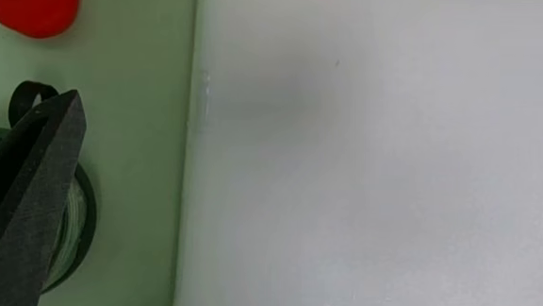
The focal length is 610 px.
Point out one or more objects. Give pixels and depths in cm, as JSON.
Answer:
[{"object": "table", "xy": [410, 128], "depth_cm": 29.6}]

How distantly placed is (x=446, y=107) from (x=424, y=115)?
11 millimetres

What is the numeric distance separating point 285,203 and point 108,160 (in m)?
0.089

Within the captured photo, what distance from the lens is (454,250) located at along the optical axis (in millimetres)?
290

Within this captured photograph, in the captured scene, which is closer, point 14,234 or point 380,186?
point 14,234

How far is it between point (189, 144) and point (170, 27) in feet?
0.195

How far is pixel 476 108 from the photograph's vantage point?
296mm

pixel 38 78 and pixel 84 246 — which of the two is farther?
pixel 38 78

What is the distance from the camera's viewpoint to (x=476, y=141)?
29.4 centimetres

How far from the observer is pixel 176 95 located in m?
0.301

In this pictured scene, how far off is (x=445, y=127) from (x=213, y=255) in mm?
127

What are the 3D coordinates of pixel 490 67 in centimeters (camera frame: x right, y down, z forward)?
(10.6, -4.1, 29.7)

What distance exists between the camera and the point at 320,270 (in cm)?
29.2

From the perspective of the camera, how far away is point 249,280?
11.54 inches

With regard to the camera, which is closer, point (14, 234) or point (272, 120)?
point (14, 234)

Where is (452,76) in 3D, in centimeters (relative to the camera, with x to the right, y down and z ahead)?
(8.8, -3.7, 29.7)

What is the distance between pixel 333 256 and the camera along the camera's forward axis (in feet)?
0.959

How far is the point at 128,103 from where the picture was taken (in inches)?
11.89
